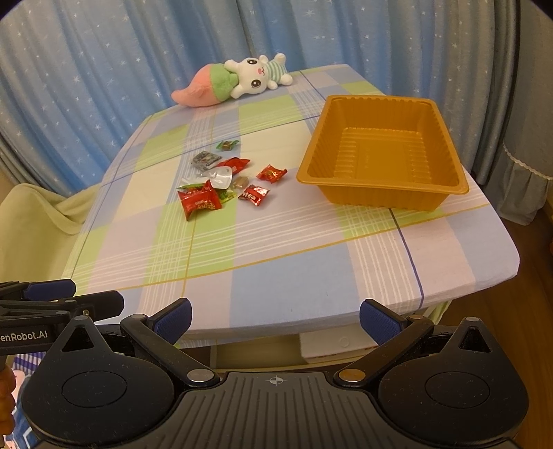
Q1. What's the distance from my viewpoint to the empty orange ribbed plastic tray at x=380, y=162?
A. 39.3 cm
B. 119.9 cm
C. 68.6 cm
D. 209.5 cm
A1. A. 39.3 cm

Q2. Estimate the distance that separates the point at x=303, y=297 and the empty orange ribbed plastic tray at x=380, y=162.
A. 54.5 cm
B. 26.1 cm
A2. B. 26.1 cm

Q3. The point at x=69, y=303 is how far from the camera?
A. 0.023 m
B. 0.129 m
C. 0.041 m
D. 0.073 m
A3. B. 0.129 m

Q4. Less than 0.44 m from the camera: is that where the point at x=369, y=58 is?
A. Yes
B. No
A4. B. No

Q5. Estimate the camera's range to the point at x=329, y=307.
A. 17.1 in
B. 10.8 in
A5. B. 10.8 in

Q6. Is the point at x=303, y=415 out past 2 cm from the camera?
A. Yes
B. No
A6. A. Yes

